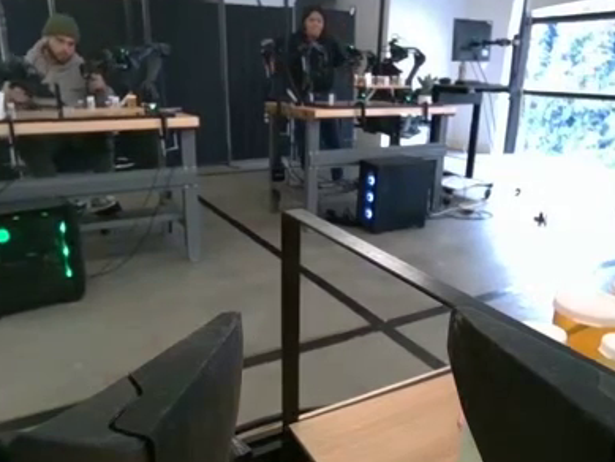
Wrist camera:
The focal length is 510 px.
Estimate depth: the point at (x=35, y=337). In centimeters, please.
Roughly 207 centimeters.
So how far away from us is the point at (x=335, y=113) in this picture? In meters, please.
Its depth is about 2.91 meters.
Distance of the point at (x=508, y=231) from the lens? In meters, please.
It's roughly 3.32 meters from the lens.
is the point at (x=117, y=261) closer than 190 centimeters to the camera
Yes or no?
no
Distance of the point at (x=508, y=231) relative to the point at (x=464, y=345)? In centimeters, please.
Roughly 347 centimeters.
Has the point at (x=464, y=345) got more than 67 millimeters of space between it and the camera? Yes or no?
yes
